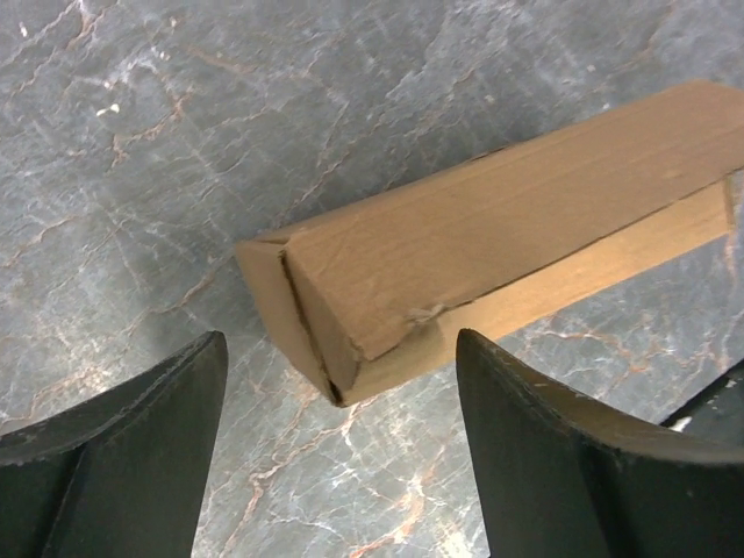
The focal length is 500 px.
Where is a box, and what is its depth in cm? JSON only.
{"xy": [491, 243], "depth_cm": 14.7}
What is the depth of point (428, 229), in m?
0.153
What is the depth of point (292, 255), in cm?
15.2
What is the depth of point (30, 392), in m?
0.204
